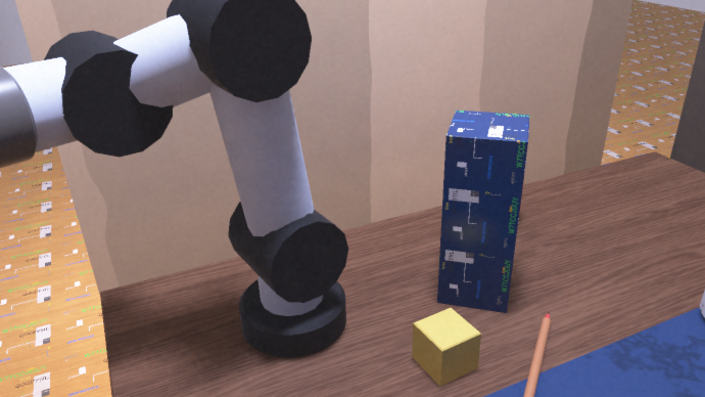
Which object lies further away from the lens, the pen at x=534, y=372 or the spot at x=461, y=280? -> The spot at x=461, y=280.
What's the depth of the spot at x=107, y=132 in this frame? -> Around 43.4 centimeters.
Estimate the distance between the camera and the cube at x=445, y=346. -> Around 49.7 centimeters.
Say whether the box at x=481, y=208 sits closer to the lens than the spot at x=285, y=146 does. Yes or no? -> No.
